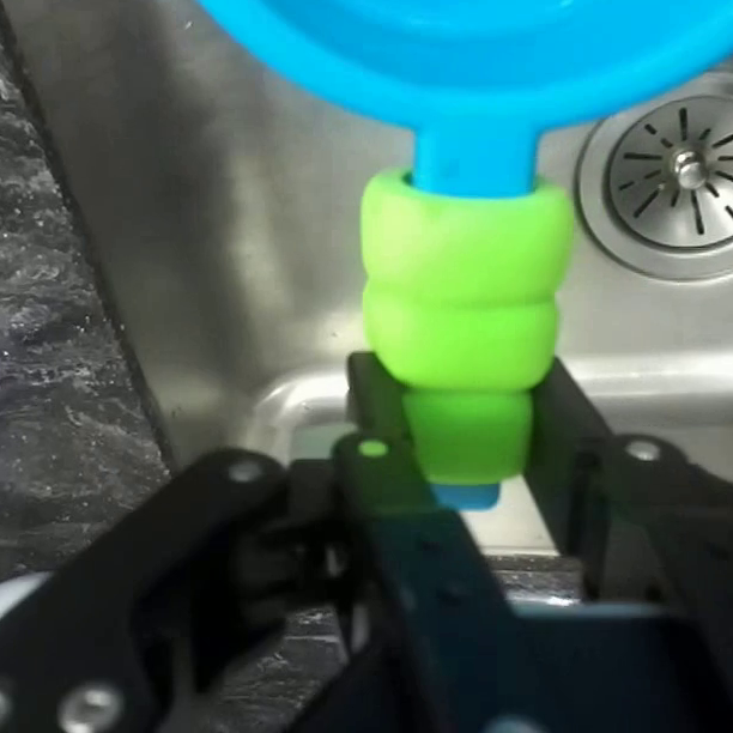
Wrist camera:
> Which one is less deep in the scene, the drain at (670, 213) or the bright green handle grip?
The bright green handle grip
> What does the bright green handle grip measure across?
Roughly 0.033 metres
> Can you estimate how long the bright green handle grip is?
Roughly 0.051 metres
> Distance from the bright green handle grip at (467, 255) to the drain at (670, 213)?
Roughly 0.367 metres
